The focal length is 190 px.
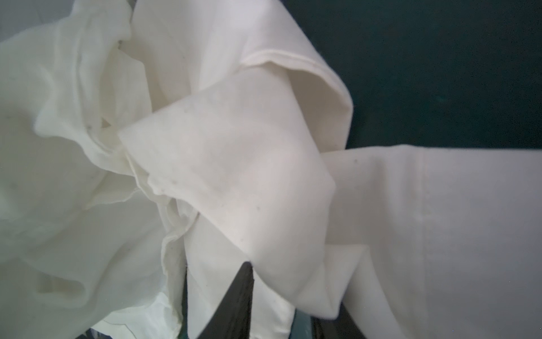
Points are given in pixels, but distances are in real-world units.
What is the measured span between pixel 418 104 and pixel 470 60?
0.70 inches

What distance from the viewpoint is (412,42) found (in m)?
0.071

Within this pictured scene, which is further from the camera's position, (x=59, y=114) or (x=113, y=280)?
(x=113, y=280)

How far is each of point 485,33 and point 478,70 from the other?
0.011m

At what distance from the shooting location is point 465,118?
2.49 inches

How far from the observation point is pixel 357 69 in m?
0.083

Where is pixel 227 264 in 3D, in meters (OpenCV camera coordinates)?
(-0.029, 0.058, 0.118)

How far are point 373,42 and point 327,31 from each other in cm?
2.3

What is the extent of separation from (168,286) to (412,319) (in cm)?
16.3

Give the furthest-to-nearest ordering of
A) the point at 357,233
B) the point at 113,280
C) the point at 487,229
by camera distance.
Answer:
the point at 113,280 > the point at 357,233 > the point at 487,229

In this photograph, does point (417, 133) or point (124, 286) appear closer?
point (417, 133)

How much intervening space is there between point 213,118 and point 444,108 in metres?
0.080

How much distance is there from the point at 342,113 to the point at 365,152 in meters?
0.018

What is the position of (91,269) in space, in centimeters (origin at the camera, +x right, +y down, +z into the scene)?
(-13.0, 6.9, 13.4)

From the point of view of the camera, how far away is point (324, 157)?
86 millimetres

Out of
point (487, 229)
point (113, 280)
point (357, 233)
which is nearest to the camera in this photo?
point (487, 229)

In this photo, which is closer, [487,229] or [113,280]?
[487,229]

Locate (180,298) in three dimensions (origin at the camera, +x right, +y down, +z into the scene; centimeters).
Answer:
(-8.1, 10.6, 16.1)

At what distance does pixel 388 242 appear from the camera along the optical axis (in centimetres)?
7.5

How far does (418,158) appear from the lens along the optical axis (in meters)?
0.069

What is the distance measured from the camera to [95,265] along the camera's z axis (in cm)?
13.5

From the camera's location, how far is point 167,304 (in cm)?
16.6

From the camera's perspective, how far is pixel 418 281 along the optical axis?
7.1 cm
